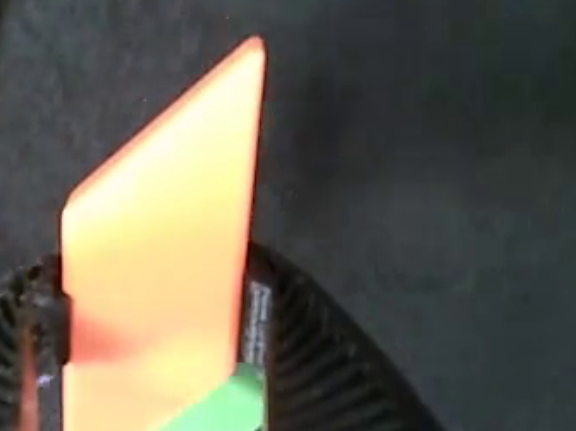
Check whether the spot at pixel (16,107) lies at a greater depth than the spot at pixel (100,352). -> yes
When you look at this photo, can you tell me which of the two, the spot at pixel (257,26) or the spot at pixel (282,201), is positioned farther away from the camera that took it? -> the spot at pixel (282,201)
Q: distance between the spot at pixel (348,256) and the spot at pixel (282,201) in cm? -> roughly 2.2 cm
